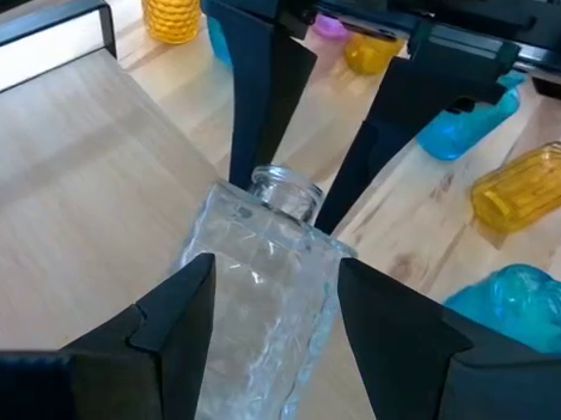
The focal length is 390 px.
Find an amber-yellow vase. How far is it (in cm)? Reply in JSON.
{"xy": [169, 13], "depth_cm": 39.5}
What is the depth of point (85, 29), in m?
0.194
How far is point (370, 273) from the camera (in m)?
0.094
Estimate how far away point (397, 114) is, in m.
0.108
